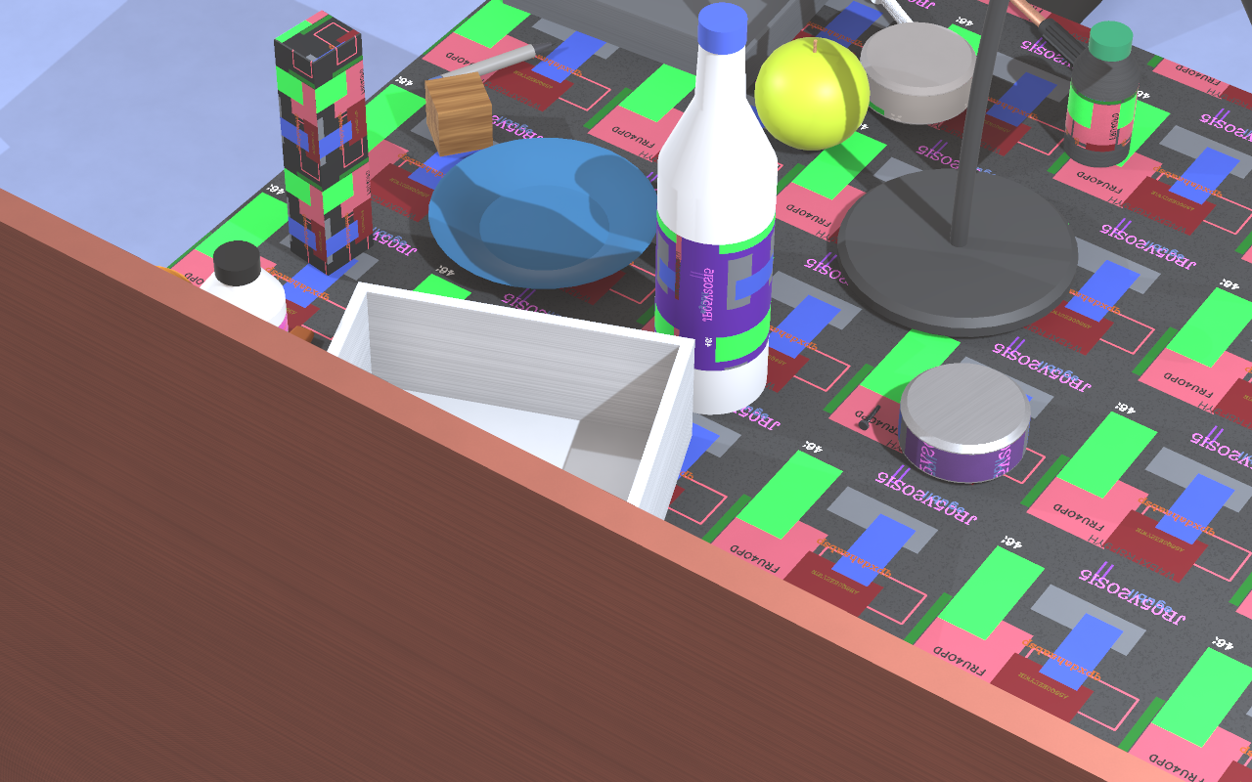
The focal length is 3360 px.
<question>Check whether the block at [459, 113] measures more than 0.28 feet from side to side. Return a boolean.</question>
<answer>False</answer>
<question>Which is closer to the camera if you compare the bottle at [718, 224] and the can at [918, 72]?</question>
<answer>The bottle</answer>
